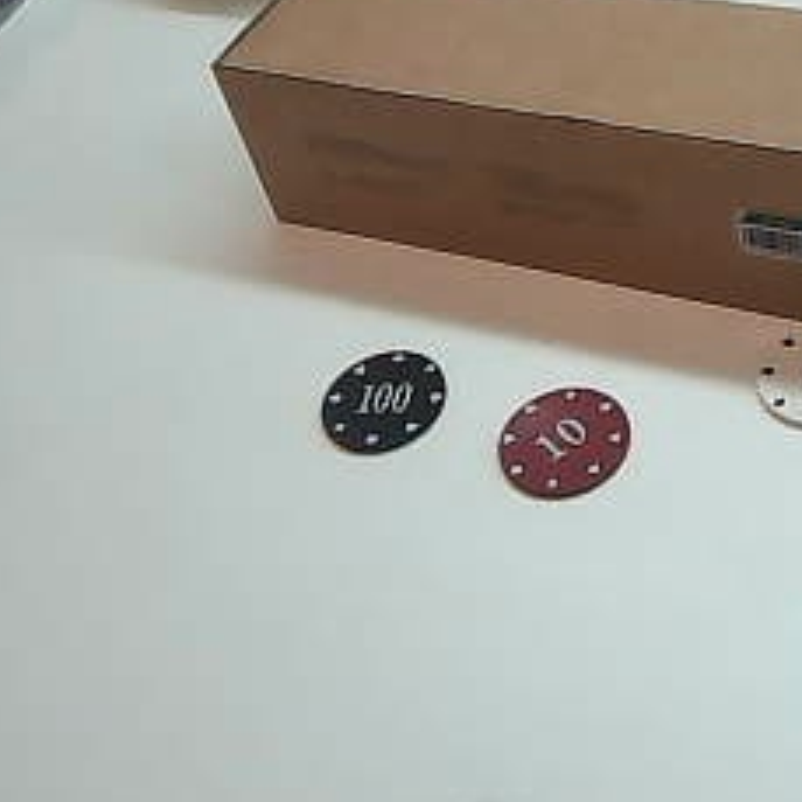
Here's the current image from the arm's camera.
Q1. How far away does the dark red chip seen at [565, 439] sit from the point where this was shot?
A1. 45.8cm

Q2. What width must the gripper clear to close on the dark red chip seen at [565, 439]?
A2. 3.9cm

Q3. Quick check: width of the black chip seen at [379, 404]?
A3. 3.8cm

Q4. Any idea how far the dark red chip seen at [565, 439] is from the black chip seen at [379, 404]?
A4. 6.3cm

